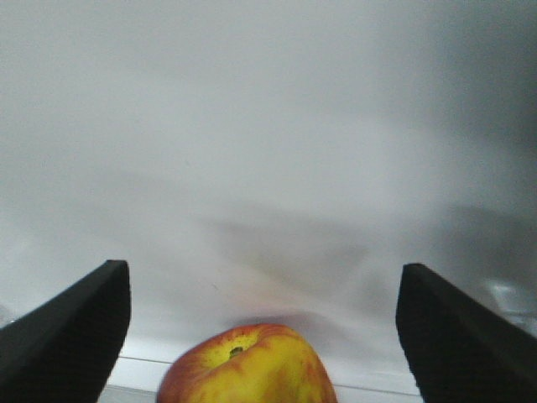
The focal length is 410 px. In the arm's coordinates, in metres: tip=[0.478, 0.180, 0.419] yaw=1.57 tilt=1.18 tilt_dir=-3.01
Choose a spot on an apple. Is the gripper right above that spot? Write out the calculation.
Apple: at (262, 363)
Where the gripper would land: (319, 386)
Error right in the picture ≈ -0.018 m
Error up in the picture ≈ 0.005 m
Picture right, in the arm's axes = (cos(yaw), sin(yaw)) = (cos(1.57), sin(1.57)) = (0.001, 1.000)
Picture up, in the arm's axes = (-sin(yaw), cos(yaw)) = (-1.000, 0.001)
Move = error right × picture right + error up × picture up = -0.018 × (0.001, 1.000) + 0.005 × (-1.000, 0.001) = (-0.005, -0.018) m
Goal = tip + move = (0.478, 0.180) + (-0.005, -0.018) = (0.473, 0.162) m
Length of the move = √((-0.005)² + (-0.018)²) = 0.019 m
Lined up (within 0.02 m)? 0.019 < 0.02, so yes
